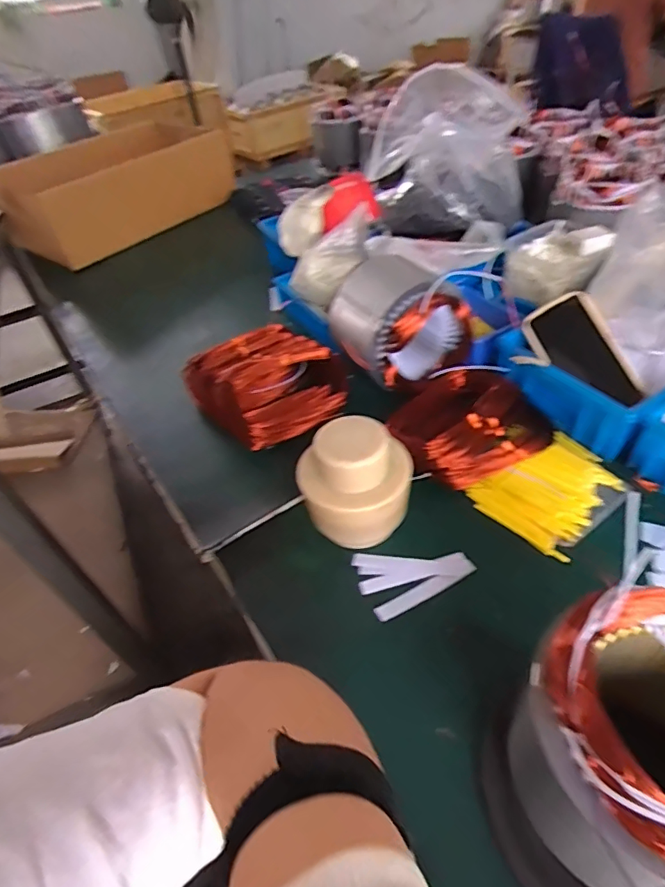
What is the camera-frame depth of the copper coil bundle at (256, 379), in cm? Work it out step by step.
Opposite edges: (201, 413), (338, 354)
Real size parallel to the image plane ~ 20.9 cm
Size in pixels = sqrt((338 - 201)**2 + (413 - 354)**2) = 149 px
Focal length ~ 510 px
Distance from the camera = focal length * real size / size in pixels = 510 * 20.9 / 149 = 71.5 cm
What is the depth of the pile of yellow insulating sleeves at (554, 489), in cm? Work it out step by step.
Opposite edges: (474, 484), (569, 560)
Real size parallel to the image plane ~ 13.7 cm
Size in pixels = sqrt((569 - 474)**2 + (560 - 484)**2) = 122 px
Distance from the camera = focal length * real size / size in pixels = 510 * 13.7 / 122 = 57.3 cm
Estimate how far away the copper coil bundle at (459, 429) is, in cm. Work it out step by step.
Opposite edges: (415, 470), (526, 398)
Real size parallel to the image plane ~ 16.3 cm
Size in pixels = sqrt((526 - 415)**2 + (470 - 398)**2) = 132 px
Distance from the camera = focal length * real size / size in pixels = 510 * 16.3 / 132 = 63.0 cm
